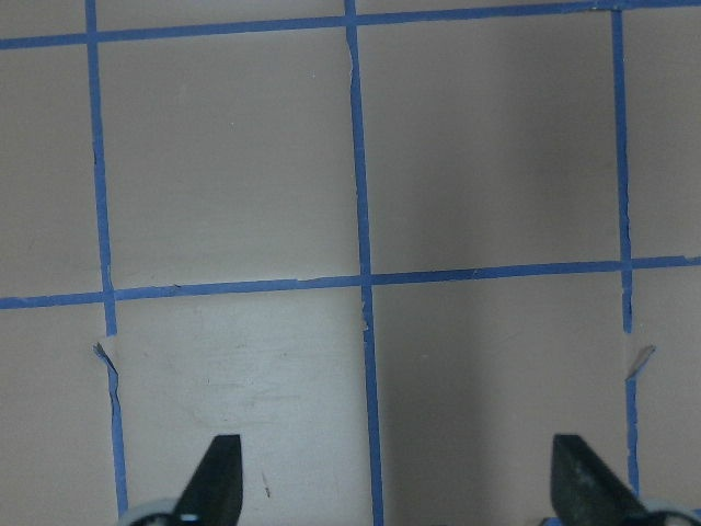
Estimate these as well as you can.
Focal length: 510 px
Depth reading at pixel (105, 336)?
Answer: about 0.473 m
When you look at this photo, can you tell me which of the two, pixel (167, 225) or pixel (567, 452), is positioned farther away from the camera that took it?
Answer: pixel (167, 225)
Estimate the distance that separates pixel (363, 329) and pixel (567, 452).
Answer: about 0.340 m
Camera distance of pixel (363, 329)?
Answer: about 0.471 m
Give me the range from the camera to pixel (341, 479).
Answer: about 0.475 m
